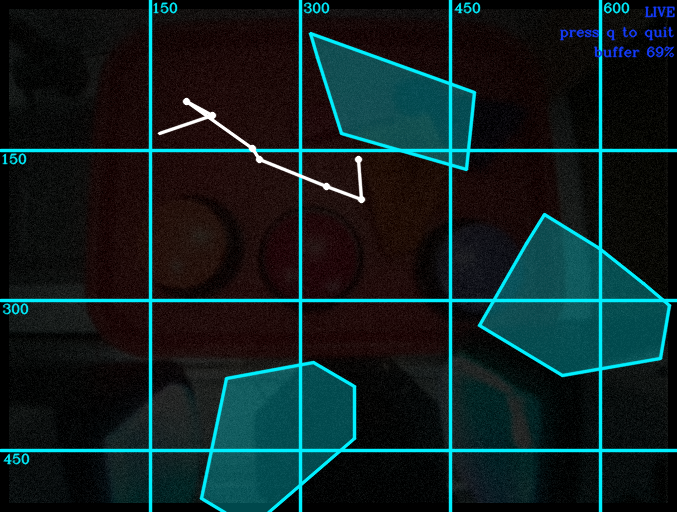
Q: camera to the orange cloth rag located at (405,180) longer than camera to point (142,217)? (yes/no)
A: No
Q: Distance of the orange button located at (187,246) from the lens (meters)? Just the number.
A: 0.263
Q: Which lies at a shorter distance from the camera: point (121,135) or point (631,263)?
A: point (631,263)
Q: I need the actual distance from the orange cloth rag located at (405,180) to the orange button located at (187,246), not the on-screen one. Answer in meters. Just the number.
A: 0.176
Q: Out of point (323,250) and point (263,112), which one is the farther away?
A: point (263,112)
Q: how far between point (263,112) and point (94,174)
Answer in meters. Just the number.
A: 0.159
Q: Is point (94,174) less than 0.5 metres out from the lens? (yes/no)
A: Yes
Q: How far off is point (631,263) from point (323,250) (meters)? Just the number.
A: 0.258
